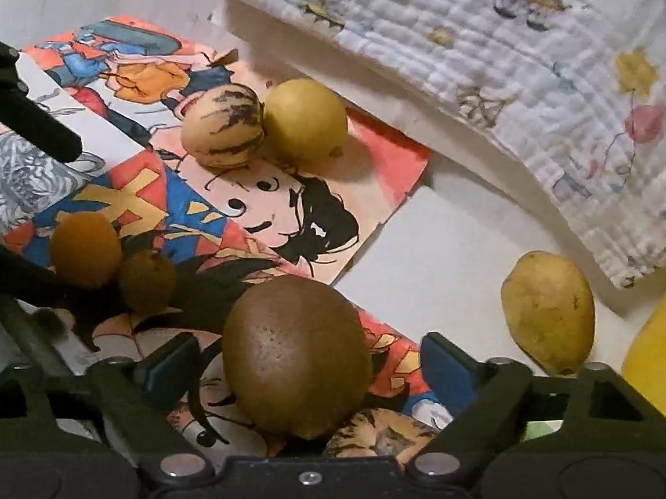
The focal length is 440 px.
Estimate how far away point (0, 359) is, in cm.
14.0
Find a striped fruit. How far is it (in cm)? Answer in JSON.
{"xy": [223, 133], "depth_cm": 24.3}
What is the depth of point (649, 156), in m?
0.199
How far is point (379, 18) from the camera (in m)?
0.264
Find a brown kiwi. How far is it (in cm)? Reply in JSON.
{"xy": [294, 349], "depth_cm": 14.4}
